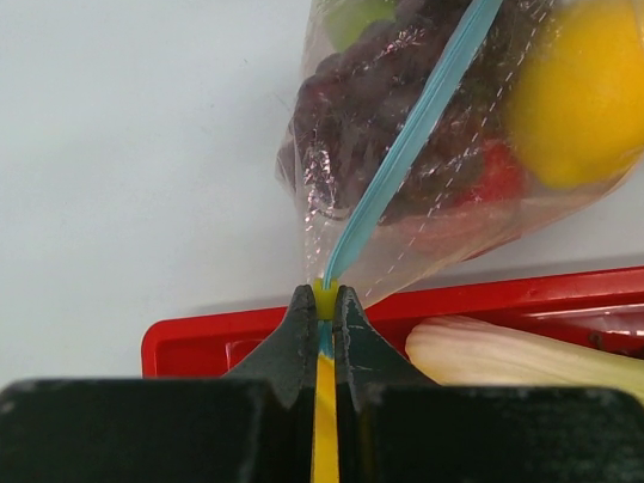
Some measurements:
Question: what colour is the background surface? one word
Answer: White

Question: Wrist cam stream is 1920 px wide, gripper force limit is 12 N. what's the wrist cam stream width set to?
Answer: The wrist cam stream width is set to 1920 px.

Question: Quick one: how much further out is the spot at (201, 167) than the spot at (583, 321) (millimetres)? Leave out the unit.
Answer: 130

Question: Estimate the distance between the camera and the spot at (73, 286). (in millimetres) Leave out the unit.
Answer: 459

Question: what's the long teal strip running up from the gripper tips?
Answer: It's the seal strip of a clear plastic bag.

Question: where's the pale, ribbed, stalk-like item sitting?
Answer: in the red tray

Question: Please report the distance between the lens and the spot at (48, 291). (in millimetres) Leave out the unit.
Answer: 471

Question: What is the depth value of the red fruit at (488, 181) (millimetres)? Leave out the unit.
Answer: 190

